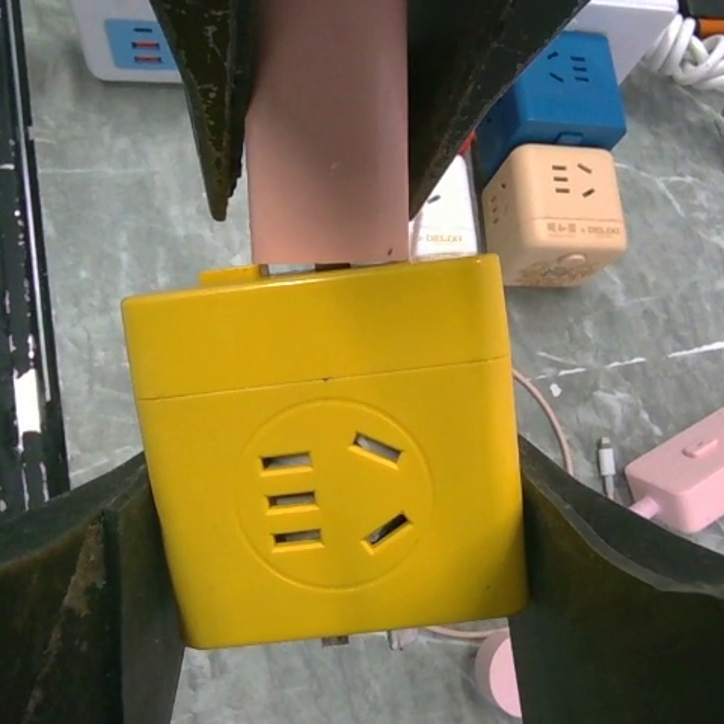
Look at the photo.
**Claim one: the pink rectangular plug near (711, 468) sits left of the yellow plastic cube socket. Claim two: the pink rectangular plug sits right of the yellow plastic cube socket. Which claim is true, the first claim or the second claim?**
the second claim

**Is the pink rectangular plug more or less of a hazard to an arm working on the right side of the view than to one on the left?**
more

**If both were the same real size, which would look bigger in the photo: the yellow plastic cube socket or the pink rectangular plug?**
the yellow plastic cube socket

